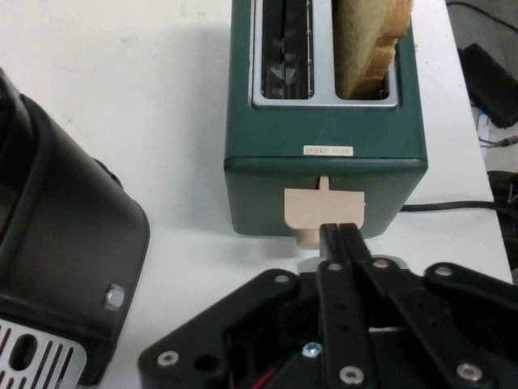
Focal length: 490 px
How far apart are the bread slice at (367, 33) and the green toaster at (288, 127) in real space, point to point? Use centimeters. About 7.7 cm
